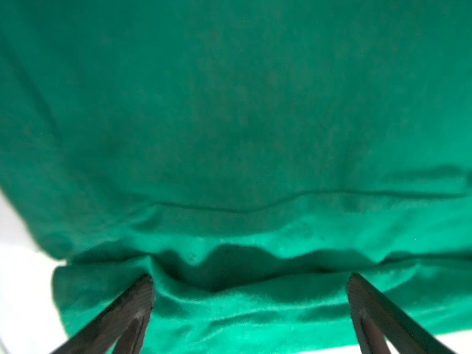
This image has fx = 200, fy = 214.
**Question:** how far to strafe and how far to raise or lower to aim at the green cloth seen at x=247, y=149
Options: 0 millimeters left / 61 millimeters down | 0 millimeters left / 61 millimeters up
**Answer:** 0 millimeters left / 61 millimeters up

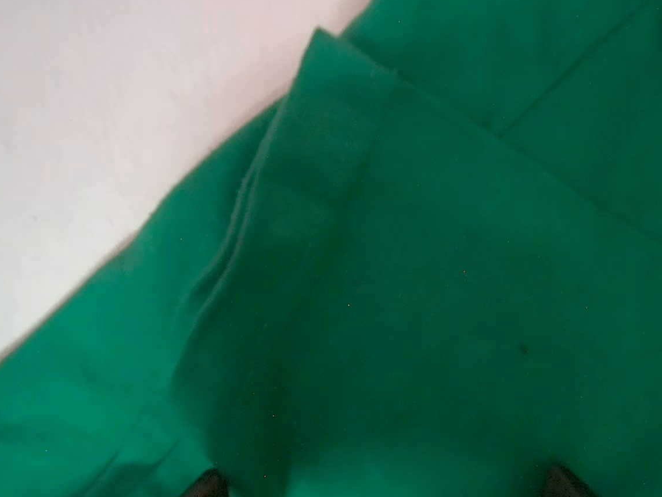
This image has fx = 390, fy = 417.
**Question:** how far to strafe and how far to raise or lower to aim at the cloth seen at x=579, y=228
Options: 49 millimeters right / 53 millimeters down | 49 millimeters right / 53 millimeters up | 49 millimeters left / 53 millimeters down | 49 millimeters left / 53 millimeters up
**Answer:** 49 millimeters right / 53 millimeters up

